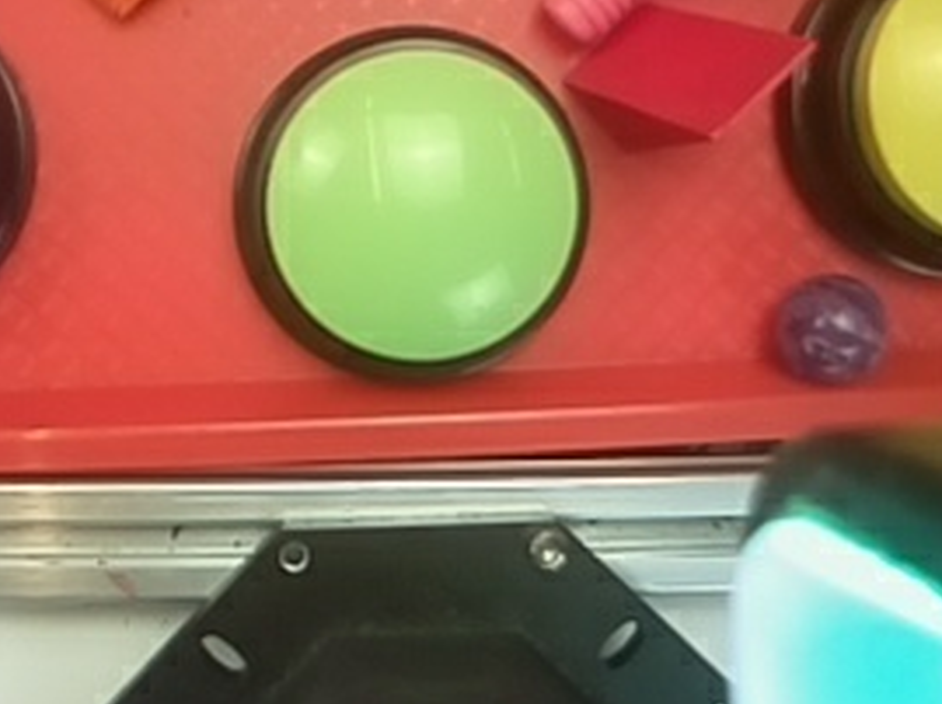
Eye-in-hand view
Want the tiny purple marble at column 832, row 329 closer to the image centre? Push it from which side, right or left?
right
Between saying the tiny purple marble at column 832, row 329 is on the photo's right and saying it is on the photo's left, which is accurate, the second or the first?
the first
